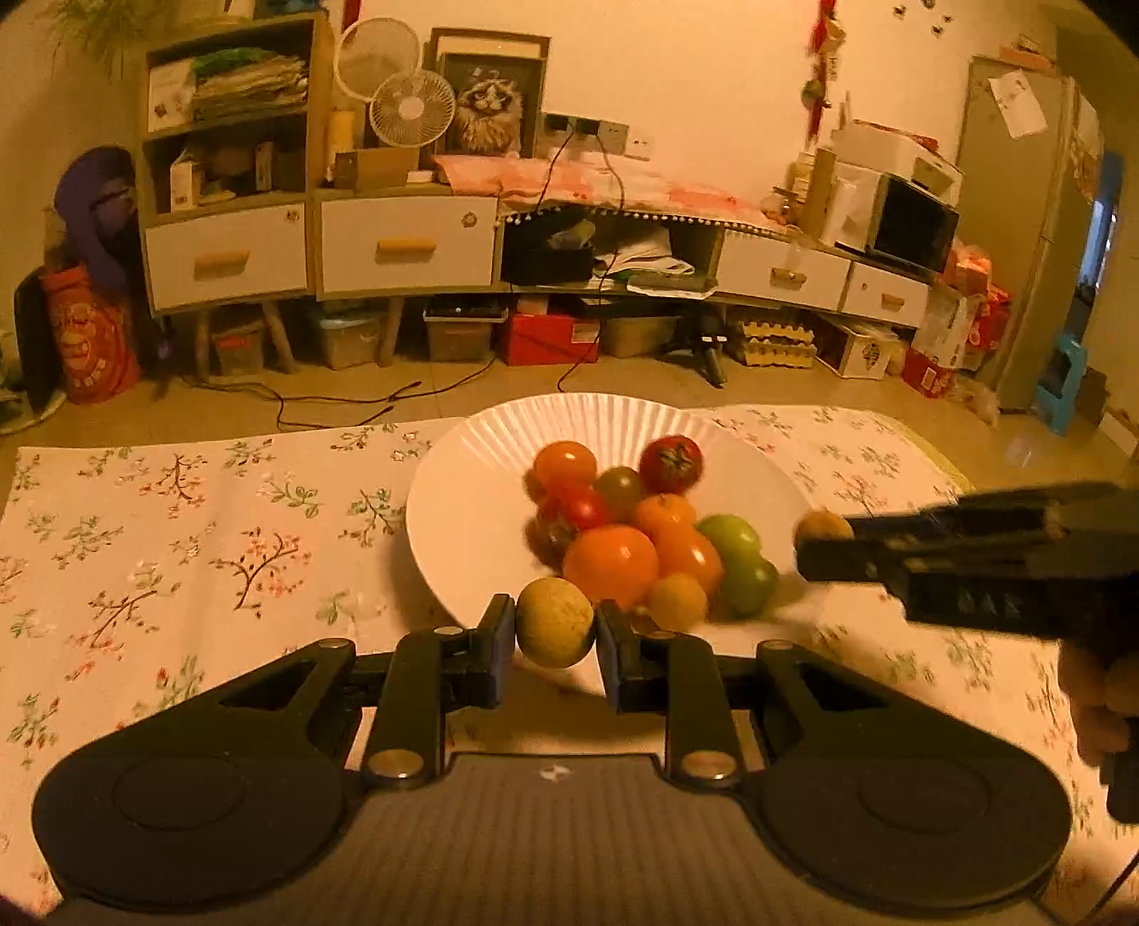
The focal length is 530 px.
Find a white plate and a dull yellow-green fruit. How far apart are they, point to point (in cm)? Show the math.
White plate: pixel (468, 503), depth ≈ 26.7 cm
Dull yellow-green fruit: pixel (555, 615), depth ≈ 14.2 cm
Difference in the image plane ≈ 5.1 cm
Depth difference = 26.7 - 14.2 = 12.5 cm
Straight-line distance = √(difference in the image plane² + depth difference²) = √(5.1² + 12.5²) = 13.5 cm
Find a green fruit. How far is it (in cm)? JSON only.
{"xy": [749, 583], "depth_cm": 21.9}
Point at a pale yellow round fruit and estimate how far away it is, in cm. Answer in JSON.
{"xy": [820, 526], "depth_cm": 20.2}
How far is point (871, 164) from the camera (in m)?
1.13
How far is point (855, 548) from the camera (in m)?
0.17
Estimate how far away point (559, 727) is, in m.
0.20
